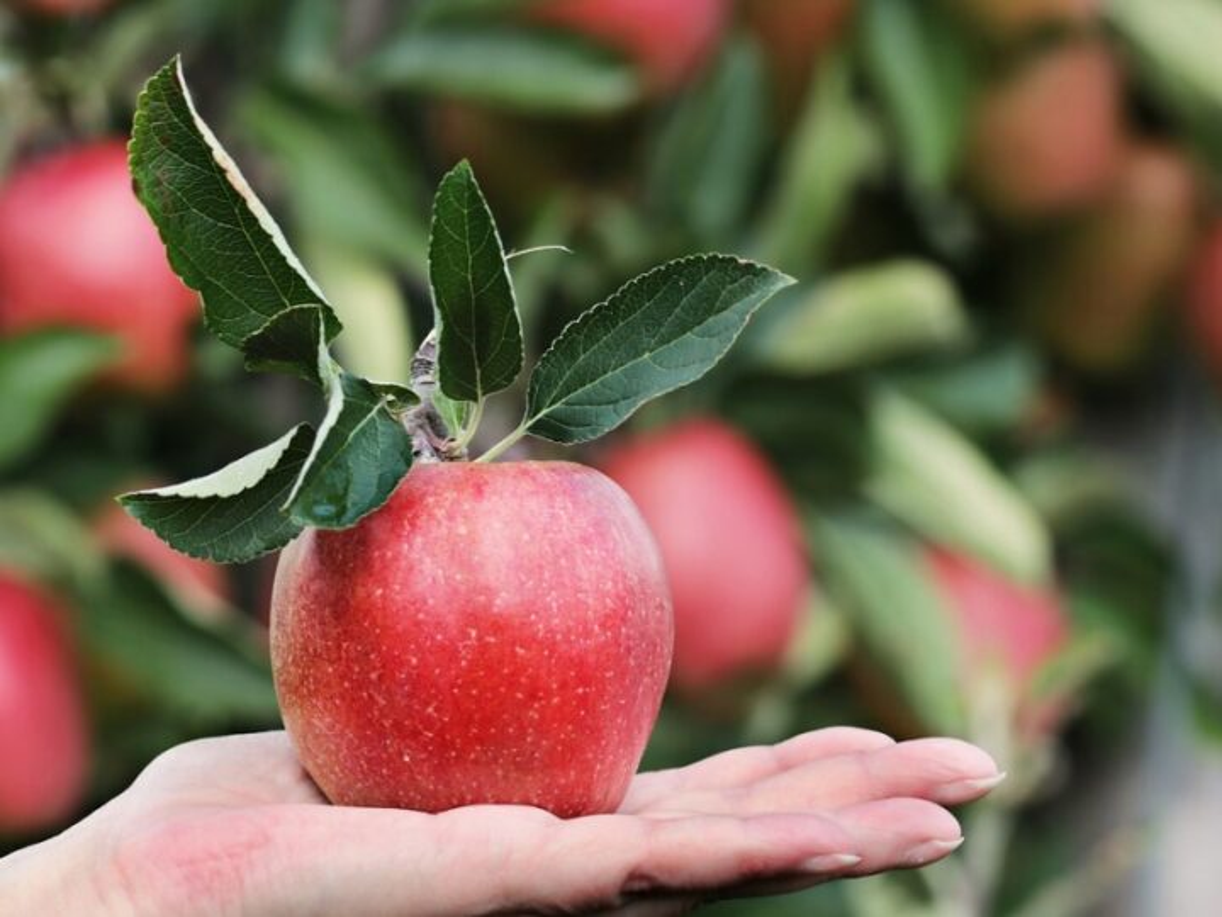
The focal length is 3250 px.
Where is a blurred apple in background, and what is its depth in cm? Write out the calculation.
Position in the image: (718, 545)
Edge pixels: (681, 423), (756, 671)
Span in the image = sqrt((756 - 681)**2 + (671 - 423)**2) = 259 px
Actual span ~ 7.5 cm
Distance from the camera = focal length * actual span / span in the image = 3250 * 7.5 / 259 = 94.1 cm
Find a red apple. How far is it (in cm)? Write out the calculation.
Position in the image: (476, 642)
Edge pixels: (279, 686), (669, 598)
Span in the image = sqrt((669 - 279)**2 + (686 - 598)**2) = 400 px
Actual span ~ 7.3 cm
Distance from the camera = focal length * actual span / span in the image = 3250 * 7.3 / 400 = 59.3 cm
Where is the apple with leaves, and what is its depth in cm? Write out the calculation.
Position in the image: (428, 530)
Edge pixels: (173, 61), (581, 810)
Span in the image = sqrt((581 - 173)**2 + (810 - 61)**2) = 853 px
Actual span ~ 15.4 cm
Distance from the camera = focal length * actual span / span in the image = 3250 * 15.4 / 853 = 58.7 cm
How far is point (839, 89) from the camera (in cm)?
102.2
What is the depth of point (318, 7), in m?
0.99
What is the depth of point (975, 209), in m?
1.09
